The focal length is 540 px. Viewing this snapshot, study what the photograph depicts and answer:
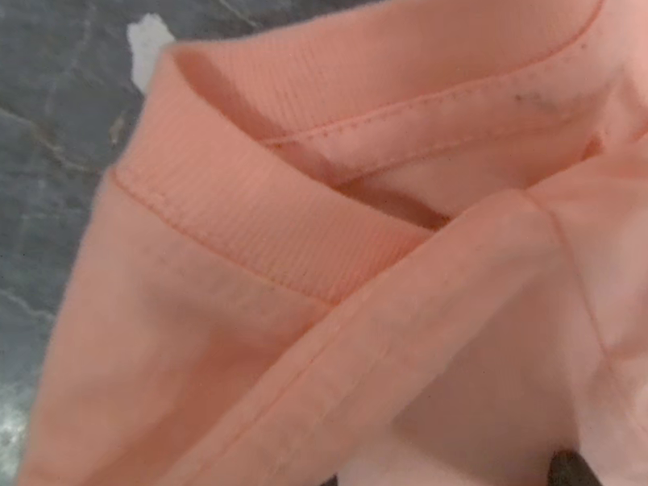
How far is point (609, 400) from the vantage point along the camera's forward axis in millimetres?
95

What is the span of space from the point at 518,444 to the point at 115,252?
0.244 ft

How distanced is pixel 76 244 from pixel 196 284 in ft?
0.060

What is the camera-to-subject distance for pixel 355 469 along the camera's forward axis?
9.9cm

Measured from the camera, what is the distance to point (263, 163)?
0.286 ft

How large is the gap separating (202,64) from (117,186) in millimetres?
21

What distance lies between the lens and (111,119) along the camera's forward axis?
88 millimetres

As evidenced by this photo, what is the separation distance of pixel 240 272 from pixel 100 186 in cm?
2.3

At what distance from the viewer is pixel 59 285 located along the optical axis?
3.65 inches

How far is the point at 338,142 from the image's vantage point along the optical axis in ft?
0.288

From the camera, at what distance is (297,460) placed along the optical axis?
8.6cm

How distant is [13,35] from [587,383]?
0.105 metres

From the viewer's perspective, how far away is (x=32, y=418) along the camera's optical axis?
9.4cm

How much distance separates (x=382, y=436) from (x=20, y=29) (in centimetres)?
7.9

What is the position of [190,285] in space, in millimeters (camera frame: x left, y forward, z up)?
(19, 90, -6)

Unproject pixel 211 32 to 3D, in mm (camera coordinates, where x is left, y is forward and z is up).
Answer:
(16, 86, 30)

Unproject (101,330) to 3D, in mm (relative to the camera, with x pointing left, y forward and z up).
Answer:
(32, 92, -12)

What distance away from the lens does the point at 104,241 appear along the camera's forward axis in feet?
0.295
